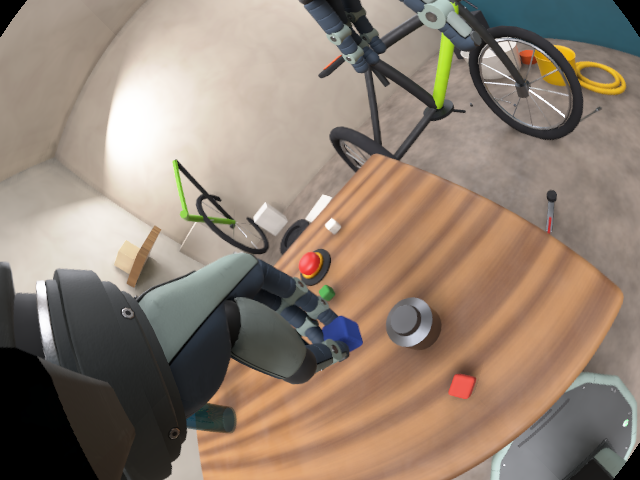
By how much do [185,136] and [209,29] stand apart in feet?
3.848

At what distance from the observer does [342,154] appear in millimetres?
1311

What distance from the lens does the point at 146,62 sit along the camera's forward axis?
1.295 meters

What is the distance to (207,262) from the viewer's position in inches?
97.67

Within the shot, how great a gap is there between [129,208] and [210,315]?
9.452ft

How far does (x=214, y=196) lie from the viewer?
224.0 cm

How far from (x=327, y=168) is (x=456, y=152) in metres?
1.462

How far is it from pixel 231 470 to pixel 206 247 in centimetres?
244.7

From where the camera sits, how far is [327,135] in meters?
2.382

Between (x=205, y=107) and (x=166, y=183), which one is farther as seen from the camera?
(x=166, y=183)

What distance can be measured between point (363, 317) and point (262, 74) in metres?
2.430

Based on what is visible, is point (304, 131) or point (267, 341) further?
point (304, 131)

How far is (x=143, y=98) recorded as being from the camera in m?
1.484

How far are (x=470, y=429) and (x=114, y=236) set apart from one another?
2580 millimetres

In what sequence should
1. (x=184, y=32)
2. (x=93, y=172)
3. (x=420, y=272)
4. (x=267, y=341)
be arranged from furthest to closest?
(x=93, y=172) → (x=184, y=32) → (x=420, y=272) → (x=267, y=341)

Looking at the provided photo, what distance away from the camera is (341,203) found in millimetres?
427

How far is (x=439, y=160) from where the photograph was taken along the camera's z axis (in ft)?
4.433

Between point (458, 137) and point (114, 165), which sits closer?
point (458, 137)

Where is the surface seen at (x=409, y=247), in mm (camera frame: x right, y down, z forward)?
(113, 9, 273)

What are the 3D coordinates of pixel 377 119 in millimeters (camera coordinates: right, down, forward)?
(277, -581, 972)

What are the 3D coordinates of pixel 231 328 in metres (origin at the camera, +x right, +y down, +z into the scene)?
(-0.030, 0.030, 0.070)

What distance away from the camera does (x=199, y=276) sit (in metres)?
0.077

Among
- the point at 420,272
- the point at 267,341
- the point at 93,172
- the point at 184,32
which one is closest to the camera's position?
the point at 267,341
